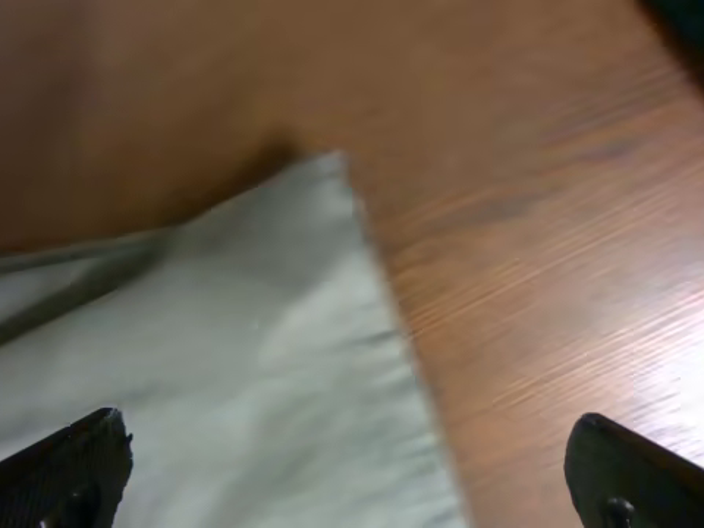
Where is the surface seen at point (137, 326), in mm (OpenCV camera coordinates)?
(-111, 32, 245)

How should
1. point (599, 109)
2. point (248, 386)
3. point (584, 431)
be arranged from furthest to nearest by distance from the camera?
point (248, 386) > point (599, 109) > point (584, 431)

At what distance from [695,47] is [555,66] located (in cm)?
5.8

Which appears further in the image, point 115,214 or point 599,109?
point 115,214

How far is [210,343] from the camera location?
240mm

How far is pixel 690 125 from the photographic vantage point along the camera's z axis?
0.205 metres

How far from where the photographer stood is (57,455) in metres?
0.072

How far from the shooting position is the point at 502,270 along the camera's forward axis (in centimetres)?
22.0

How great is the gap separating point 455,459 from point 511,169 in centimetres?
13.9

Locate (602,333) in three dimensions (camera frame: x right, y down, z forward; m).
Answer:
(0.113, 0.032, 0.216)

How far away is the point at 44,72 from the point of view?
9.59 inches

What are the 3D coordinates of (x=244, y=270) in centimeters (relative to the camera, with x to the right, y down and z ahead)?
(-5.3, 0.3, 23.6)

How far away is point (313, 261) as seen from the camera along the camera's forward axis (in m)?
0.231

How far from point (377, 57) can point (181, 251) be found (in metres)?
0.134

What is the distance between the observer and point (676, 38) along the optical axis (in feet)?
0.669

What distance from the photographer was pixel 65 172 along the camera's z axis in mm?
246

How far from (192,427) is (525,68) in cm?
23.8

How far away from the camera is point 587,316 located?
0.216 m

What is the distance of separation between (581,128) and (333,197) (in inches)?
4.56

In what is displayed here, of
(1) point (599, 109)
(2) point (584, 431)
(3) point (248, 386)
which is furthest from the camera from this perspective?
(3) point (248, 386)

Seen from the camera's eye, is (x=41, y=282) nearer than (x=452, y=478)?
No

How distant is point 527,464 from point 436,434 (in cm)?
4.4

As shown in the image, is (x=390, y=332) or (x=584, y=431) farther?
(x=390, y=332)
